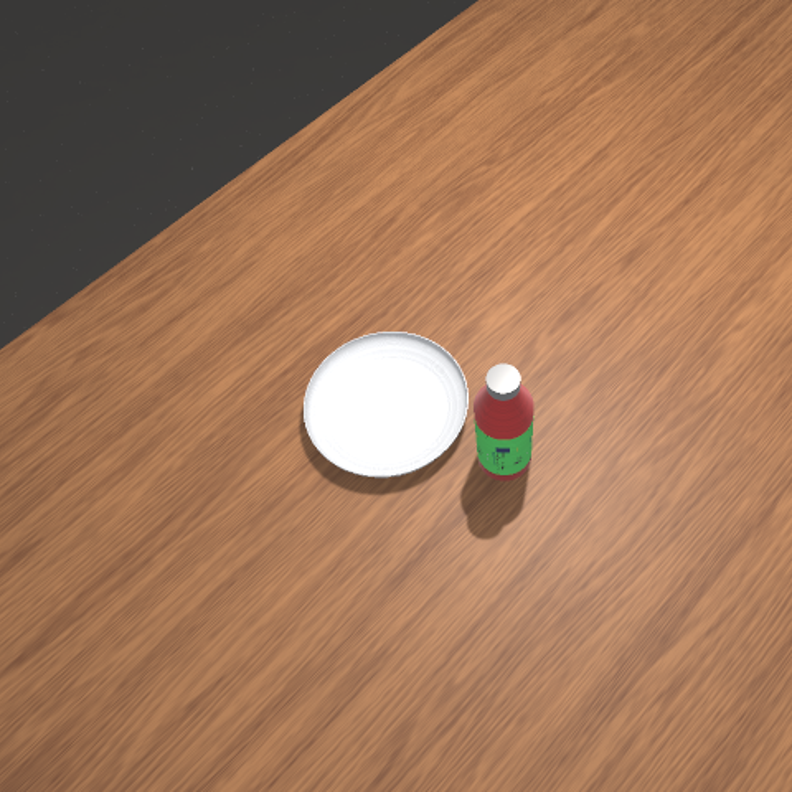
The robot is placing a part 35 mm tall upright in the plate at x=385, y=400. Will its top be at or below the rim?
no
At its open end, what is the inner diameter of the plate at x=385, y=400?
about 174 mm
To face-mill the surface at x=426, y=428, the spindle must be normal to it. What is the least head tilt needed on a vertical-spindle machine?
about 0°
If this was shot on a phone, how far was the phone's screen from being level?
about 31°
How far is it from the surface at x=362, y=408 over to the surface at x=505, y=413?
about 214 mm
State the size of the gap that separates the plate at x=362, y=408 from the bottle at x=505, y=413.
about 21 mm
